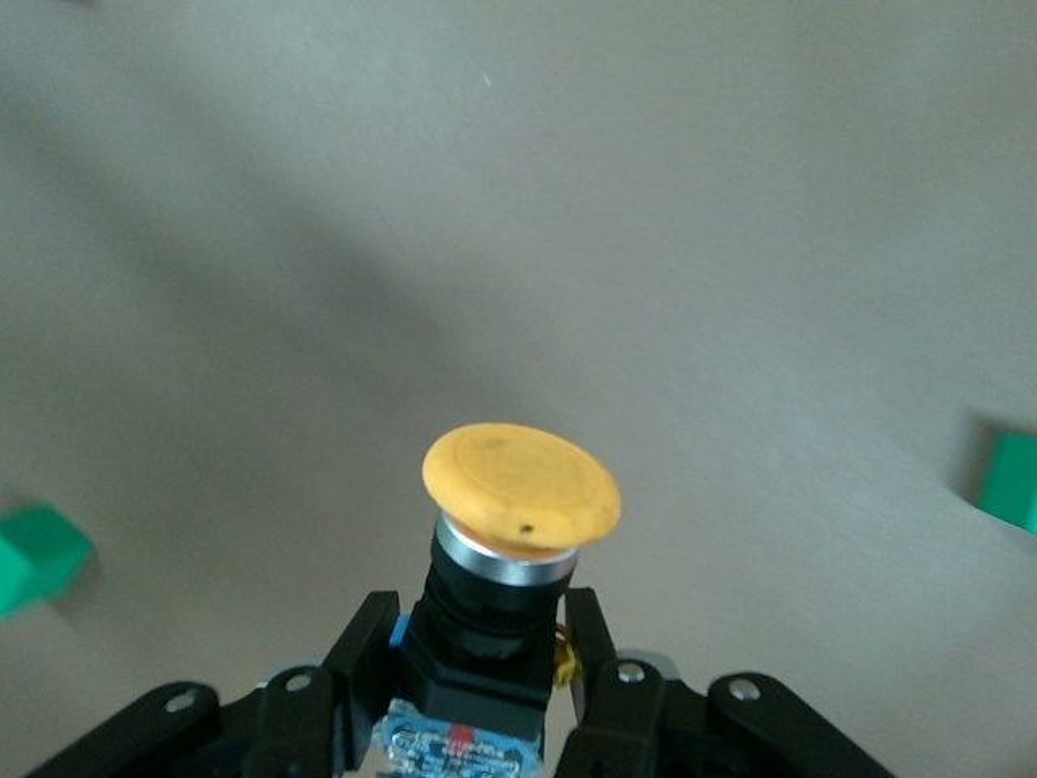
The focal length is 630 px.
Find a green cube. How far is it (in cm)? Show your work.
Position in the image: (1010, 490)
Edges: (1007, 433), (1007, 521)
Span in pixels = 521 - 433 = 88 px
Actual span ≈ 5.2 cm
Depth = focal length · actual span / span in pixels = 630 · 5.2 / 88 = 37.2 cm
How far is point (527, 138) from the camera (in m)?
0.399
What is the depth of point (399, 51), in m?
0.407
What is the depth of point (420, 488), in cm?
42.8
